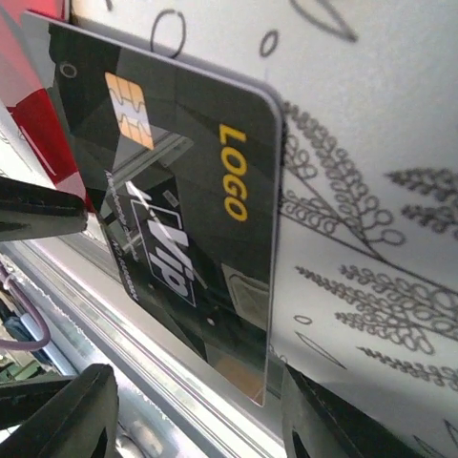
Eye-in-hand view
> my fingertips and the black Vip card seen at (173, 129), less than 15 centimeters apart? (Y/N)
Y.
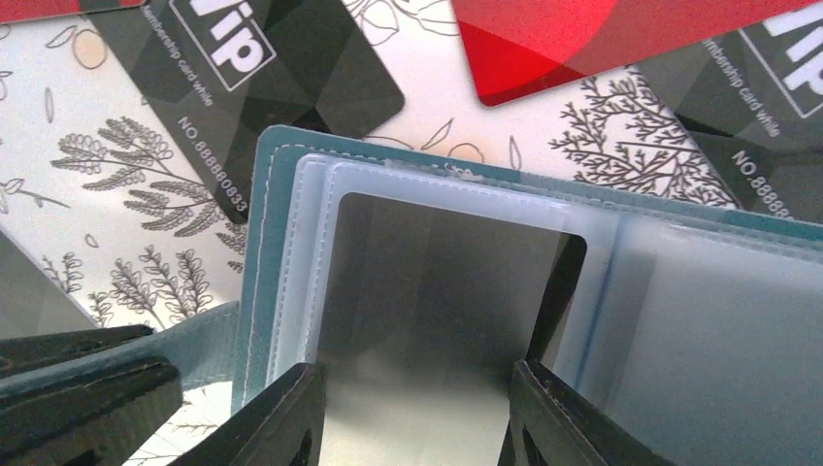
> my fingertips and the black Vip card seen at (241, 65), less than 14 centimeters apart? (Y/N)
Y.
